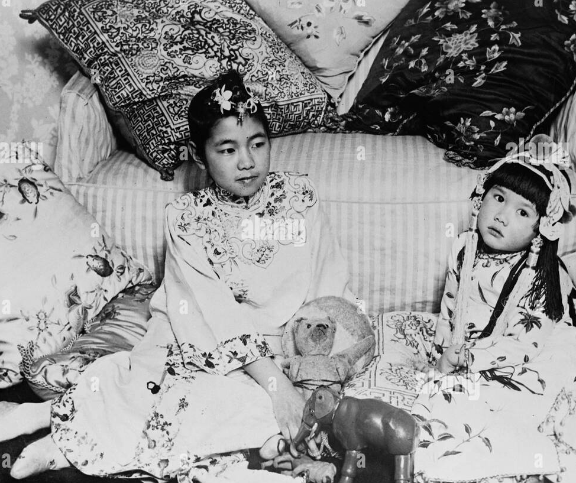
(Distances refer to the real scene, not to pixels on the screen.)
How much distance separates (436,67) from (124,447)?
3.71 feet

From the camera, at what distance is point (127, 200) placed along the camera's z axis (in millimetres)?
2070

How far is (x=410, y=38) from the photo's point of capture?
83.9 inches

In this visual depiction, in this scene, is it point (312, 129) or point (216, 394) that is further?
point (312, 129)

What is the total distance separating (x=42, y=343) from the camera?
1.82 metres

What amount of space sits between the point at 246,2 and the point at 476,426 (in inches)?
50.8

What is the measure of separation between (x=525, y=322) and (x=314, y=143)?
0.73 metres

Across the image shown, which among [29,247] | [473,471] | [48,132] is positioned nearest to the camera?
[473,471]

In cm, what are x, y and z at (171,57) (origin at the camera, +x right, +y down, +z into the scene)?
(-28, -44, 206)

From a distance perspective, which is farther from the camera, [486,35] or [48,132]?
[48,132]

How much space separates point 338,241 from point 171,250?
41 cm

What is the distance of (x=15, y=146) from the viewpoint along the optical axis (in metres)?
2.04

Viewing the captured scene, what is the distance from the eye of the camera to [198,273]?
5.73 ft

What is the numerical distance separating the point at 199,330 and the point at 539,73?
98cm

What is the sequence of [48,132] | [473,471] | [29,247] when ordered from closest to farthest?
[473,471], [29,247], [48,132]

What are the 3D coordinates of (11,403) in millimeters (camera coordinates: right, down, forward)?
(-539, 316, 1684)

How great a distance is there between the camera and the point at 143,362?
166 cm

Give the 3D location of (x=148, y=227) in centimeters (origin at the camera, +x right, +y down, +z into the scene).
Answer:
(-33, -3, 206)

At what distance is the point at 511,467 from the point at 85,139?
4.17 ft

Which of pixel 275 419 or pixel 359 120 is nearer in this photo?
pixel 275 419

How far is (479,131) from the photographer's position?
6.51ft

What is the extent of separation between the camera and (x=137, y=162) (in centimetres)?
216

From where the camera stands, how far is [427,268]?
1971 millimetres
